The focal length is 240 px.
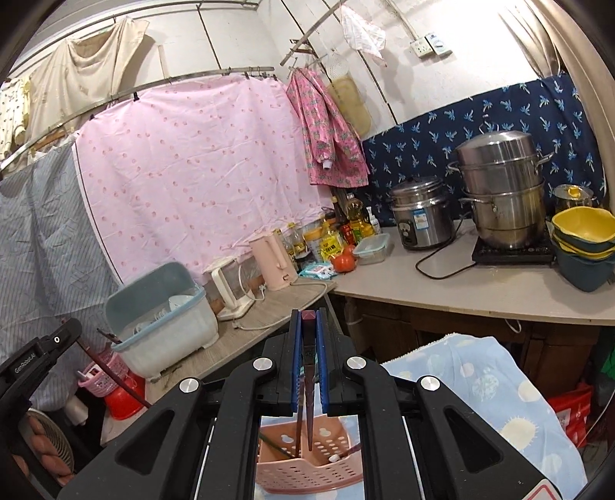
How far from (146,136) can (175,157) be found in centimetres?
18.8

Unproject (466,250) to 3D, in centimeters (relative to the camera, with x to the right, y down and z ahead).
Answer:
(57.0, -3.2, 73.3)

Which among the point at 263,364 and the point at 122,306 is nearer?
the point at 263,364

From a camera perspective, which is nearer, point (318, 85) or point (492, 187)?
point (492, 187)

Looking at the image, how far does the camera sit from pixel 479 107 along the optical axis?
0.61m

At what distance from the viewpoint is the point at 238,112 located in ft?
3.43

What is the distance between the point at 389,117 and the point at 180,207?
1117 mm

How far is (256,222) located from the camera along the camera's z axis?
1.13 metres

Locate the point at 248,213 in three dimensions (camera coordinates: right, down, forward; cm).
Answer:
(-29.0, -21.8, 110.1)

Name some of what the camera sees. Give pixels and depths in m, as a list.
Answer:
- blue spotted cloth (488, 389): 0.275 m

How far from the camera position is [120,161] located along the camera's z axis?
706mm

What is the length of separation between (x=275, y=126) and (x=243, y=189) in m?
0.44

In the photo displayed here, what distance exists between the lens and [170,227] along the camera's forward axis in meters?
0.87

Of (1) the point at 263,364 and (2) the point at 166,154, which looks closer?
(1) the point at 263,364

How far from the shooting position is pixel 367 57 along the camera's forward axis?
2.992 ft

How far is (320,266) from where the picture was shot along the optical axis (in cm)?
106.7

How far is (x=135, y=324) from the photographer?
2.468 ft

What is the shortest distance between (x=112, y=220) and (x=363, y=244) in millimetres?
1099
